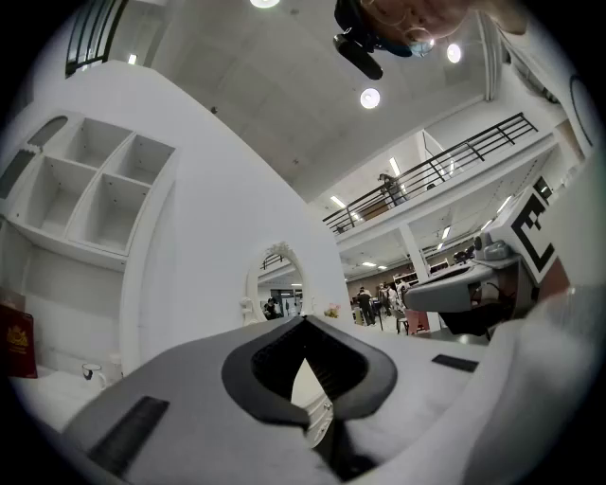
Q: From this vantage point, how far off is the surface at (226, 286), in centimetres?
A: 76 centimetres
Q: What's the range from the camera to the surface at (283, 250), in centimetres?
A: 115 centimetres
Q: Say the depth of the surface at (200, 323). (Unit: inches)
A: 23 inches
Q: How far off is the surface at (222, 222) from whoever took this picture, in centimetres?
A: 90 centimetres
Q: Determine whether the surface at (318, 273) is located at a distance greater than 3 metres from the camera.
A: No
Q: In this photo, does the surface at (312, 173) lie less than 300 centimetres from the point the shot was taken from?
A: No
